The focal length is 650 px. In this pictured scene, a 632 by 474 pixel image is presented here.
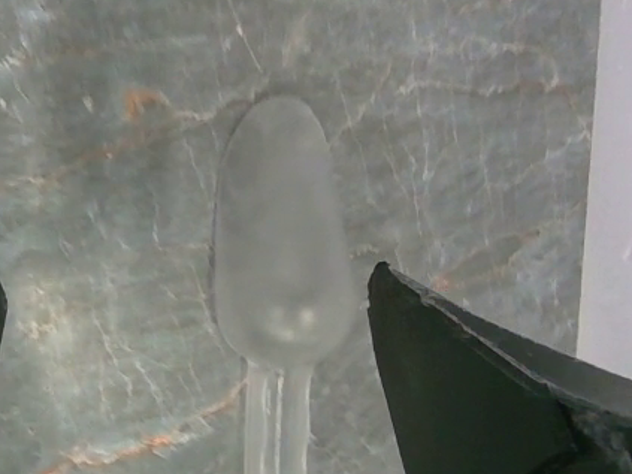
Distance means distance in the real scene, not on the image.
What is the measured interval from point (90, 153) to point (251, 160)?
0.235ft

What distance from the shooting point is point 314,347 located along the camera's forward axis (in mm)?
316

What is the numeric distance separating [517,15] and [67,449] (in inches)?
11.85

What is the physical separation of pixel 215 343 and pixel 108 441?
0.063m

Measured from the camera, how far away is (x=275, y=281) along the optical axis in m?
0.299

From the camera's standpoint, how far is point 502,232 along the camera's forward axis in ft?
1.198

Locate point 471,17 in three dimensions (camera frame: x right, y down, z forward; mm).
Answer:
(75, -109, 334)

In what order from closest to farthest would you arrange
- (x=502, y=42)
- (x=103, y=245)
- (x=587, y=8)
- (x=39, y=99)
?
(x=39, y=99)
(x=103, y=245)
(x=502, y=42)
(x=587, y=8)

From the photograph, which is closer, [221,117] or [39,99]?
[39,99]

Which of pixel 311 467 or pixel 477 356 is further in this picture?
pixel 311 467

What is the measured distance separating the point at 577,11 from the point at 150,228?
25.8 centimetres

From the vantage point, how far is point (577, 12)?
369 millimetres

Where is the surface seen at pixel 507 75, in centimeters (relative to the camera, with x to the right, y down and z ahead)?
(9.5, -8.3, 35.1)

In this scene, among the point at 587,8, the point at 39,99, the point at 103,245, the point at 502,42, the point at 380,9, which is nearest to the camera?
the point at 39,99

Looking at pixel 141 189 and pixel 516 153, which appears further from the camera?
pixel 516 153

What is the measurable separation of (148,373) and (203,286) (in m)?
0.045

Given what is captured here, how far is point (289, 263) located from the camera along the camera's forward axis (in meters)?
0.301

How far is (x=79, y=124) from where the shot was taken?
0.797 ft

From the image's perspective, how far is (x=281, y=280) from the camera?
301 mm

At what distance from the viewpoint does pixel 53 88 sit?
0.236 metres

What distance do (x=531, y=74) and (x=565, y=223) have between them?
86mm

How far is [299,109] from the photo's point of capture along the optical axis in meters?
0.289

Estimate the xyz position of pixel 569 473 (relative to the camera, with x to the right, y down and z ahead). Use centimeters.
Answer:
(2.7, 2.6, 7.9)
